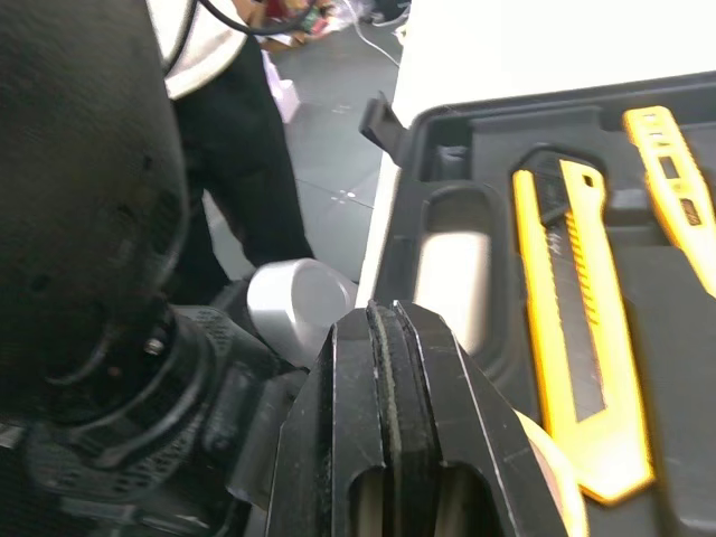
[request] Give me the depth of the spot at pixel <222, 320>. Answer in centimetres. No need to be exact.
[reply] Looks like 26 cm.
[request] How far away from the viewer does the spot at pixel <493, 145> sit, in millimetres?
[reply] Roughly 222 mm from the viewpoint.
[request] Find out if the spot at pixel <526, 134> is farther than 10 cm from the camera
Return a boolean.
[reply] true
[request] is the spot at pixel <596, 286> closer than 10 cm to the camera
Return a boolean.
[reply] false
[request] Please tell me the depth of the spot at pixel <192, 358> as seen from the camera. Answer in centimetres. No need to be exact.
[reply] The spot at pixel <192, 358> sits about 21 cm away.
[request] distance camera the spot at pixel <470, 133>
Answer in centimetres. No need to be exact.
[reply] Approximately 24 cm.
